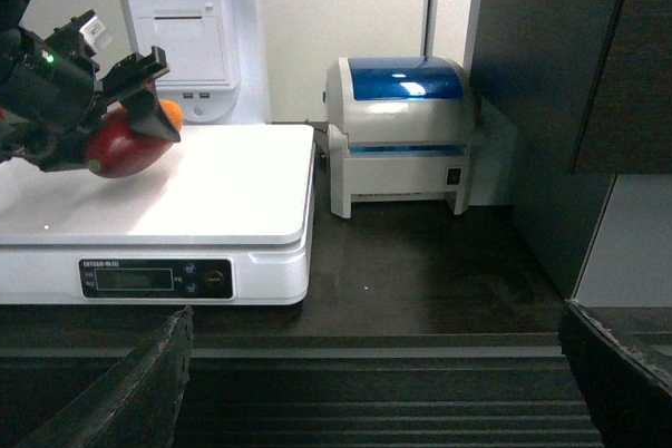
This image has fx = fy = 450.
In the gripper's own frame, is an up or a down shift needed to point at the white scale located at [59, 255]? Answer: down
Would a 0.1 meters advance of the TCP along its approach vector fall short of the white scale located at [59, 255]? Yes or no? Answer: yes
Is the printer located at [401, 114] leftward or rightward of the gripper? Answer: right
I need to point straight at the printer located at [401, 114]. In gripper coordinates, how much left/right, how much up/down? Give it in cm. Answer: right 6.3 centimeters, down 7.7 centimeters
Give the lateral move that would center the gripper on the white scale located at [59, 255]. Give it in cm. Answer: left 23.7 centimeters
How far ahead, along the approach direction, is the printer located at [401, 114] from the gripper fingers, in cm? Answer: about 41.3 centimeters
